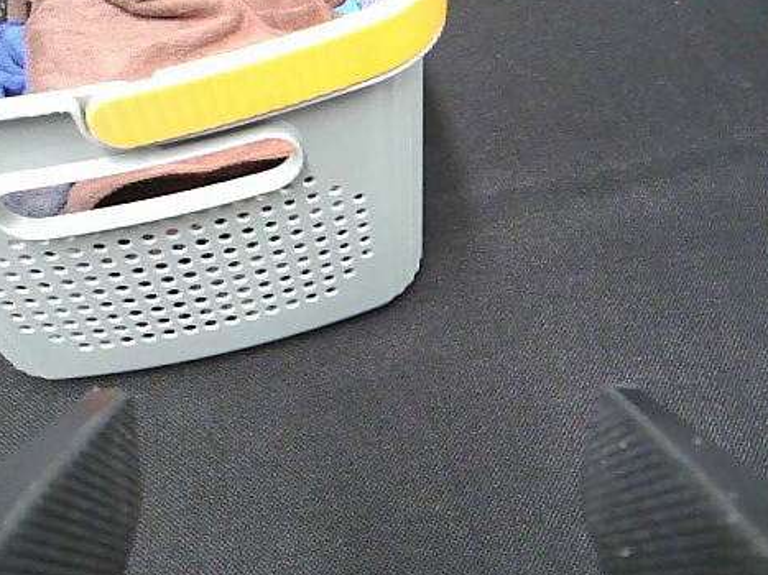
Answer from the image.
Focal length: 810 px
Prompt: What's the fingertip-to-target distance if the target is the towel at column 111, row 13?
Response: Approximately 0.424 m.

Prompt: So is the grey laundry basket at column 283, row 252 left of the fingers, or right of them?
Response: Left.

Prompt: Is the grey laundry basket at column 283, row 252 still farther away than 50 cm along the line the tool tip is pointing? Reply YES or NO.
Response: NO.

